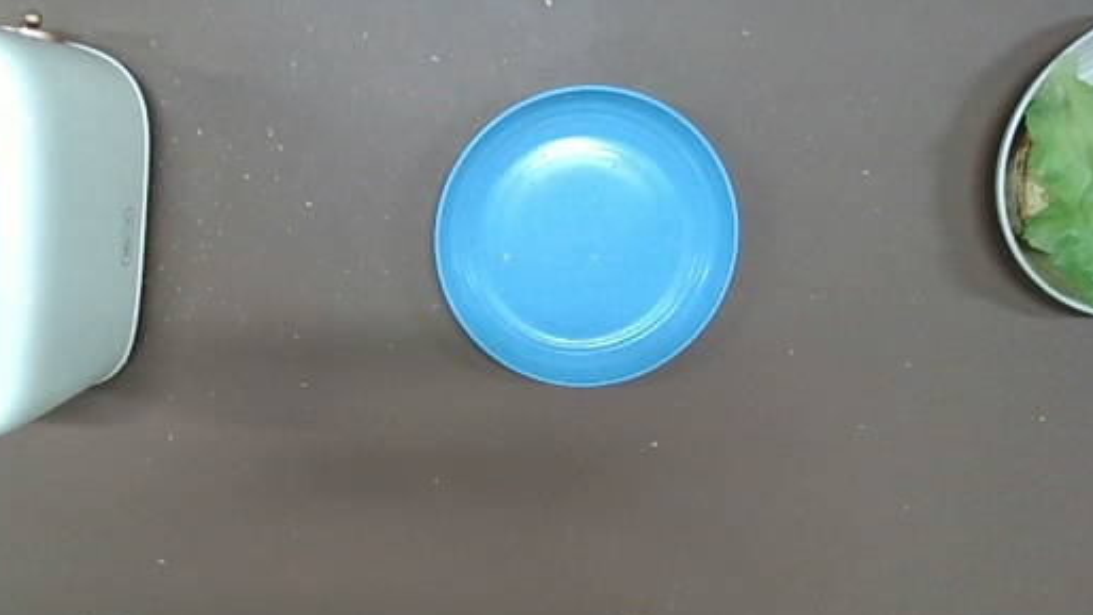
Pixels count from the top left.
1. Toward which side of the frame must the blue plate at (585, 237) be moved to get to the toaster? Select left or right.
1: left
2: right
1
2. Is the width of the blue plate at (585, 237) under 41 cm?
1: No
2: Yes
2
3. To reach the toaster, which vertical direction in the picture must the blue plate at (585, 237) travel?
1: down
2: up
2
